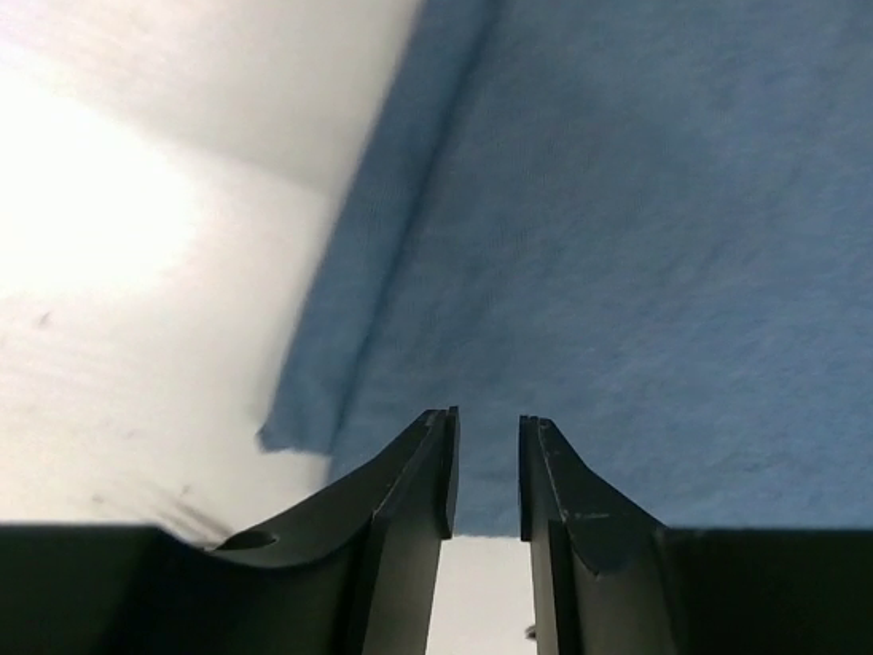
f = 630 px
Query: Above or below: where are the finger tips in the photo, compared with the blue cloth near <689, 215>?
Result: Below.
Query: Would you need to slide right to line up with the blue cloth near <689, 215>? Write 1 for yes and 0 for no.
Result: 1
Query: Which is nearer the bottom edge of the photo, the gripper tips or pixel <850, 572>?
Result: Pixel <850, 572>.
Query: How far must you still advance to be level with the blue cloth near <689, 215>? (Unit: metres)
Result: Approx. 0.08m.
